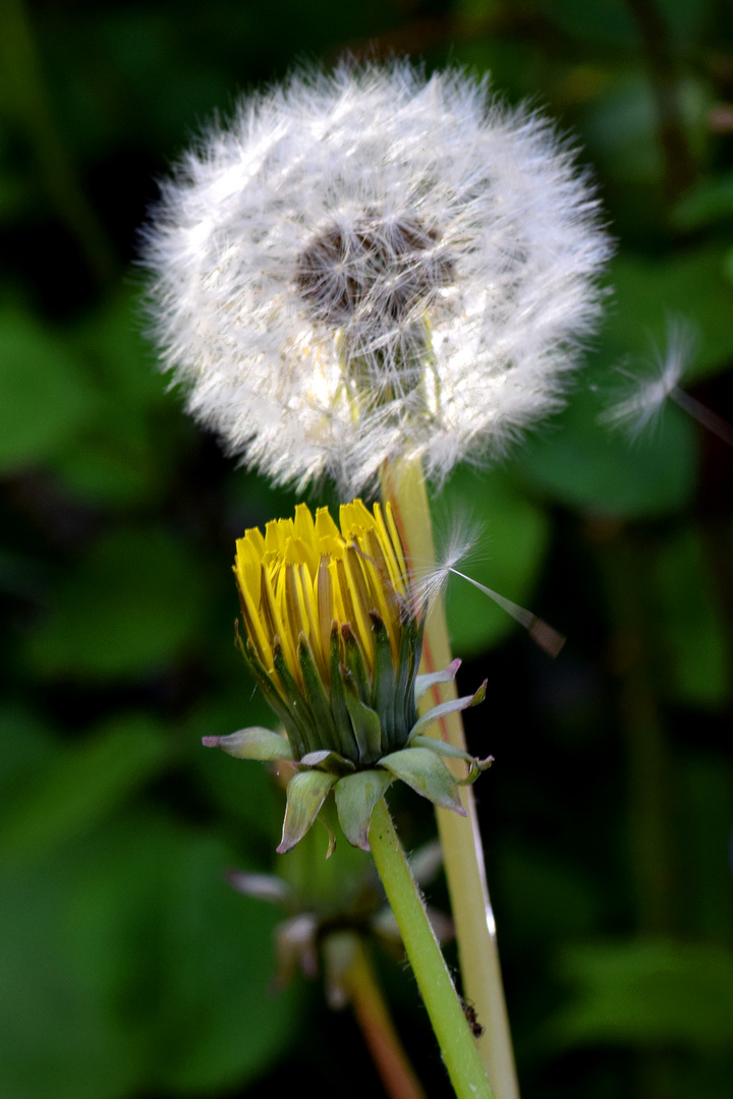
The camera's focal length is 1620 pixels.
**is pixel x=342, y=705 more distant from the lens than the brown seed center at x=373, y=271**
No

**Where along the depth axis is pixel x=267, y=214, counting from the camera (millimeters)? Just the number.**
165

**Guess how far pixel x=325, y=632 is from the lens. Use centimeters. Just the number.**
13.5

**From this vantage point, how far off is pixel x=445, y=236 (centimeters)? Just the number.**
15.7

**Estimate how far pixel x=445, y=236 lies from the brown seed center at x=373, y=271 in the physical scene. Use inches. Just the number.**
0.3

